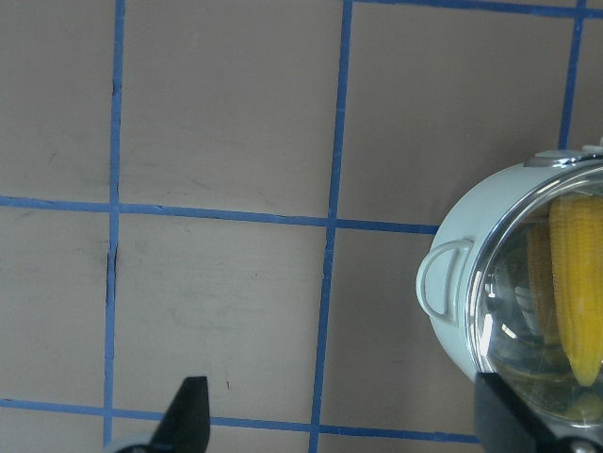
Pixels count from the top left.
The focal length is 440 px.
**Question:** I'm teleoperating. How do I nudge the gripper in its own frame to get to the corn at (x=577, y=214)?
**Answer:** That's 22.9 cm right, 4.5 cm up and 22.9 cm forward.

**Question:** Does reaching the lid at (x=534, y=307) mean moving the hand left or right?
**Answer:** My answer: right.

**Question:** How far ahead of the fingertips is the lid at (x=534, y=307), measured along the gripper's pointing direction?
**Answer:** I'd say 27.5 cm.

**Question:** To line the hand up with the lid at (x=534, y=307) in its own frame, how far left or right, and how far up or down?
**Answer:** In the tool frame, pointing the fingers straight at the lid at (x=534, y=307) calls for a shift of 22.1 cm right and 5.2 cm down.

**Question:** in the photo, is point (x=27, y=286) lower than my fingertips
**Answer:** No.

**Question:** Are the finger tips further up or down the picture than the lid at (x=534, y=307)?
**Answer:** In the picture, the finger tips appear further down.

